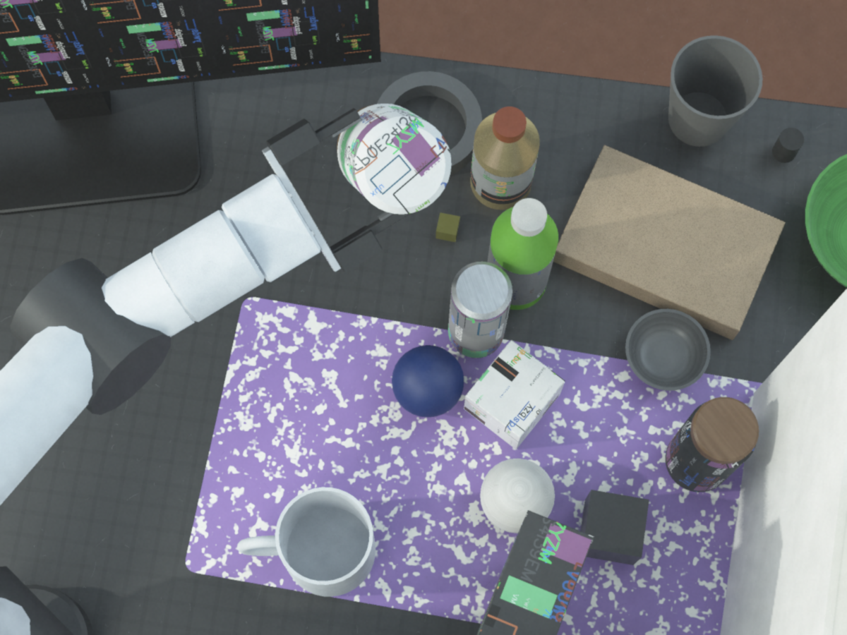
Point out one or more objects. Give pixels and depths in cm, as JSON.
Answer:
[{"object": "cube", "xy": [447, 227], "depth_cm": 143.1}]

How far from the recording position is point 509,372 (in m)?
1.353

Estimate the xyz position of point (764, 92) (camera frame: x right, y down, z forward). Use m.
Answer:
(0.568, -0.376, 2.486)

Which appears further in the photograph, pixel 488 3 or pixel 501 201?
pixel 488 3

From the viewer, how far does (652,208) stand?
142.5 cm

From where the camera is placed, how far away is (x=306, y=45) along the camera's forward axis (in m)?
1.364

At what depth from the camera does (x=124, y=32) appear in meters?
1.300

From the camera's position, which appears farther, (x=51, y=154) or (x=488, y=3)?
(x=488, y=3)

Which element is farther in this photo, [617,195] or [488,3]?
[488,3]

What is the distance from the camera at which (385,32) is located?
8.251 ft

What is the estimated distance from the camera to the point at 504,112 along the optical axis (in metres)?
1.335

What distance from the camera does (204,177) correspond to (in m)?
1.466

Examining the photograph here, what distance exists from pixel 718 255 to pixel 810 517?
392 mm

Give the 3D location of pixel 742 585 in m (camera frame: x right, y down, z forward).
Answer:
(0.274, 0.230, 1.281)

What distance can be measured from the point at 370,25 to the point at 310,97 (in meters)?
0.168

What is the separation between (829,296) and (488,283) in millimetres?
362

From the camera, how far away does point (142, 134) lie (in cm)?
146.8

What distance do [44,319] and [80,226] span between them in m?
0.390
